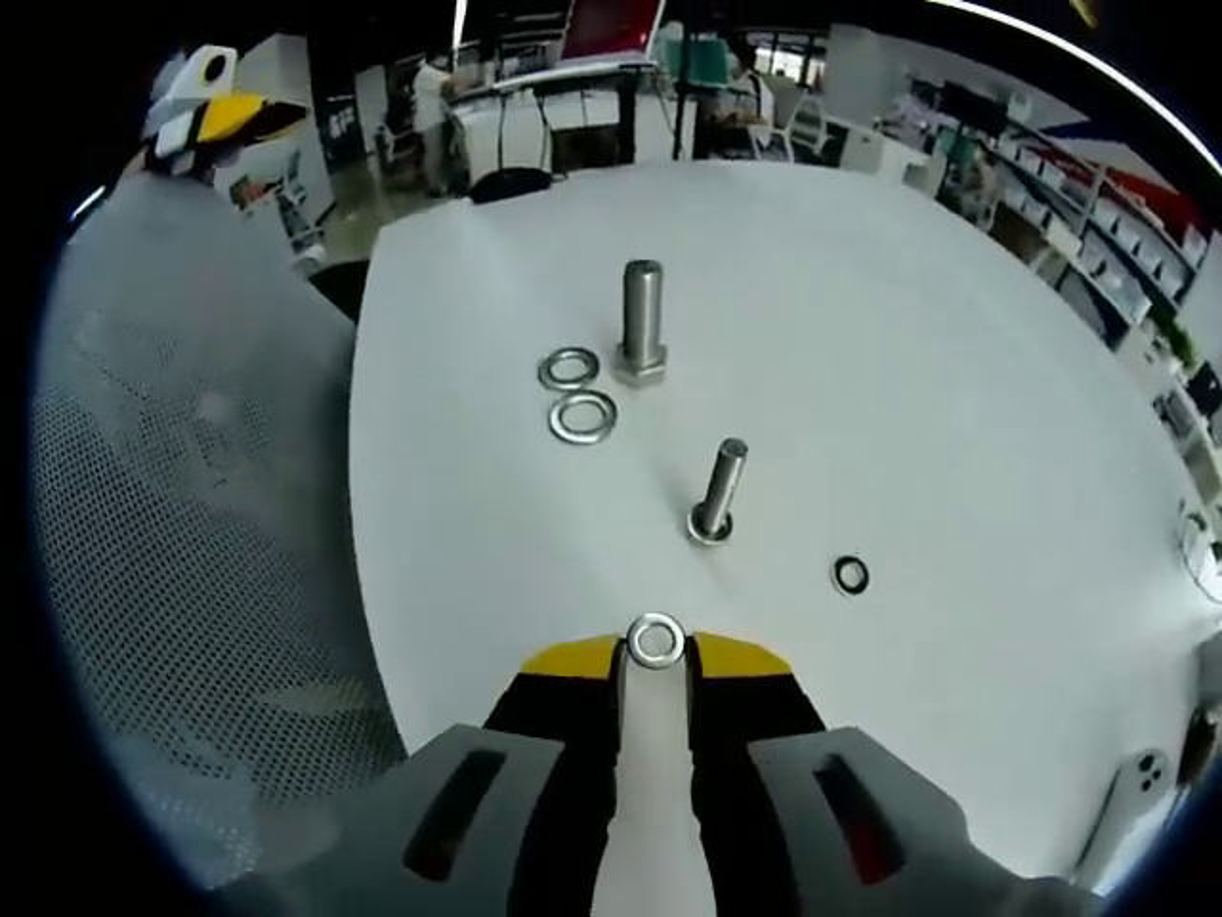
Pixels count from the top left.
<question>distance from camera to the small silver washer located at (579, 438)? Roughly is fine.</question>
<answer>Approx. 20 centimetres.</answer>
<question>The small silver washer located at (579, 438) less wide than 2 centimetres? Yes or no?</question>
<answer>No.</answer>
